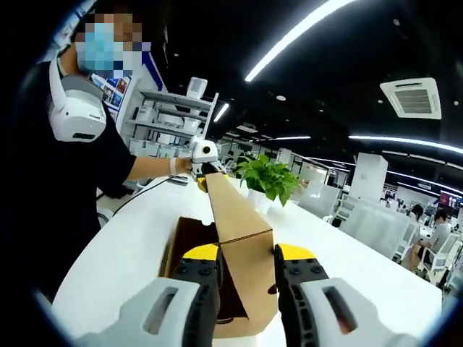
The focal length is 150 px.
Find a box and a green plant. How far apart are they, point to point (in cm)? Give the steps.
Box: pixel (240, 231), depth ≈ 10.7 cm
Green plant: pixel (270, 178), depth ≈ 78.2 cm
Difference in the image plane ≈ 14.9 cm
Depth difference = 78.2 − 10.7 = 67.5 cm
Distance = √(difference in the image plane² + depth difference²) = √(14.9² + 67.5²) = 69.1 cm
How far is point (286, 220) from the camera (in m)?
0.830
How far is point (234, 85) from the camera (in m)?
3.142
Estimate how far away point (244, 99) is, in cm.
376.5
